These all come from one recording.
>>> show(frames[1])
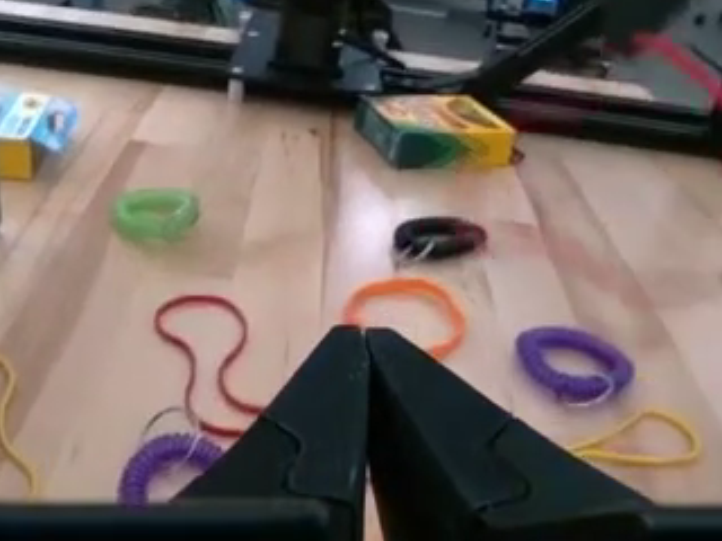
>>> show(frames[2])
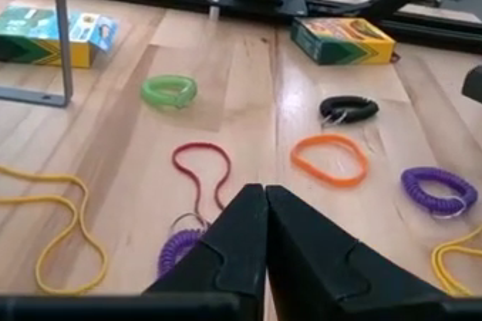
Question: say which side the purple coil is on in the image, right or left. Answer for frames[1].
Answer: left

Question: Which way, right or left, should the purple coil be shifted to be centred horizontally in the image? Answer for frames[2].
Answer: left

